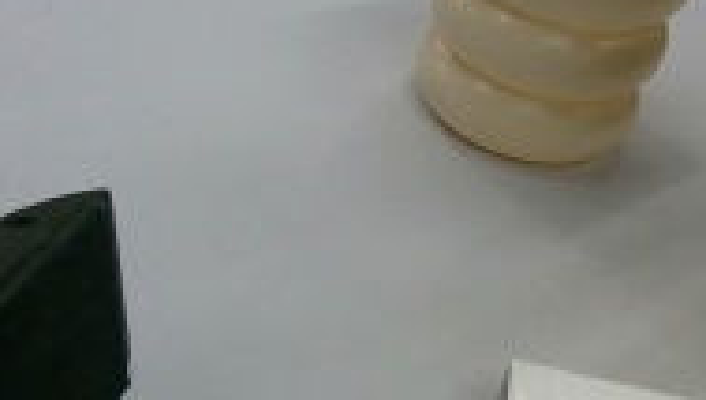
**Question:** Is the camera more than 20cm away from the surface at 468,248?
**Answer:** yep

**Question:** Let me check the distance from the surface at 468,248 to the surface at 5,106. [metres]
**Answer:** 0.188m

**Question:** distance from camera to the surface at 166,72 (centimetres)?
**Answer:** 36.1cm

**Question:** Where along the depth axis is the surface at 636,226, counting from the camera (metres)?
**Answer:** 0.328m

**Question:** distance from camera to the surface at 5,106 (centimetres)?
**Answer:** 32.6cm

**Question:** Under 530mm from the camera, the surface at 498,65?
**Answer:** yep

